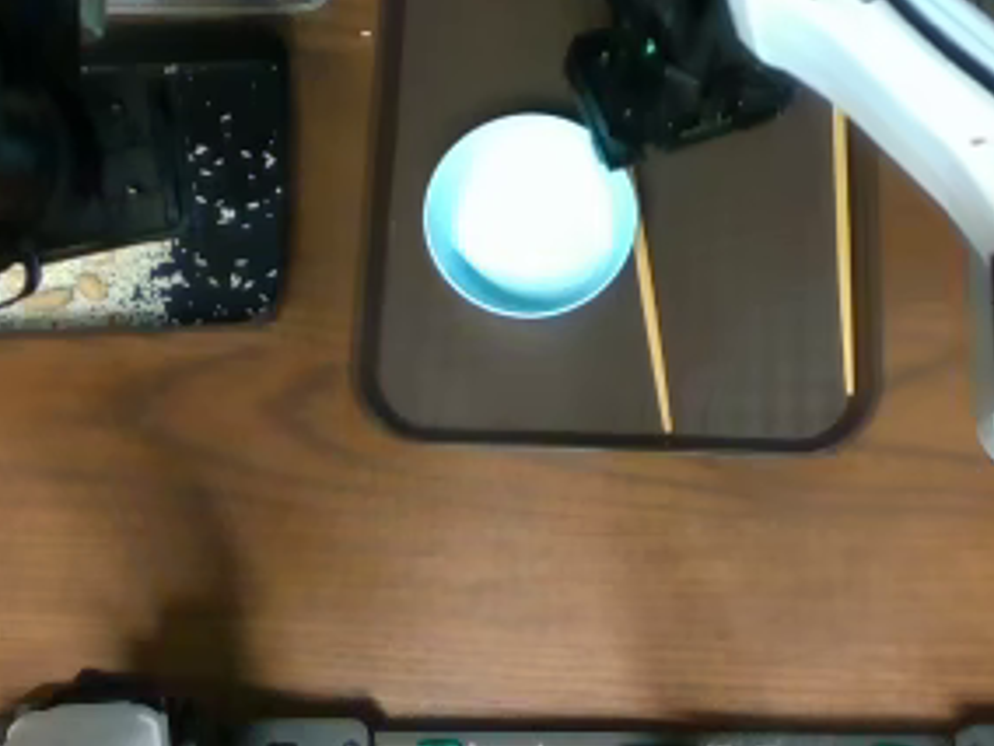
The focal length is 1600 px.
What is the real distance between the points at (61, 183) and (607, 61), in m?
0.30
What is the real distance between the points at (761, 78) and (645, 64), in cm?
6.9
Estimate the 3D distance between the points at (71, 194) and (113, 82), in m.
0.05
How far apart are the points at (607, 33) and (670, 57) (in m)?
0.06
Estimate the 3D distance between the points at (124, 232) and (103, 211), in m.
0.01
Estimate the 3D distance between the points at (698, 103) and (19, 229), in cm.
33.4
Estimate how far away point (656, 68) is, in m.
0.77
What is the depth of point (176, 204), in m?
0.63
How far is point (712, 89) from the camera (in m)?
0.77
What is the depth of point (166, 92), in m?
0.64
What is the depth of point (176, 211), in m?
0.63
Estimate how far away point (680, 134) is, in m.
0.80
